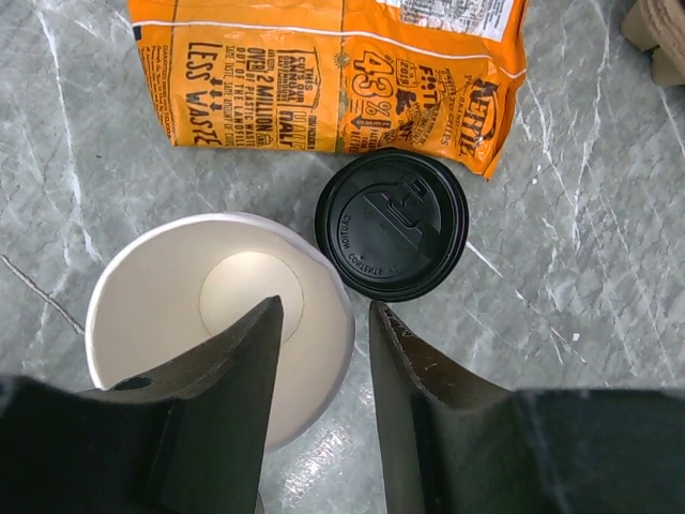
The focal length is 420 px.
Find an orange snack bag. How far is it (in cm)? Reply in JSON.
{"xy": [321, 75], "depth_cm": 24.6}
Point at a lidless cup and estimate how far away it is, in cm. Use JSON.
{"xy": [161, 311], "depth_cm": 18.1}
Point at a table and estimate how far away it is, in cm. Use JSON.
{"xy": [578, 321], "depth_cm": 31.6}
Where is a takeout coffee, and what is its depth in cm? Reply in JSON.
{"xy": [391, 223], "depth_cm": 26.5}
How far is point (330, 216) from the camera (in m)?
0.254
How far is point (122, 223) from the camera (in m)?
0.275
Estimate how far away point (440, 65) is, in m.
0.267
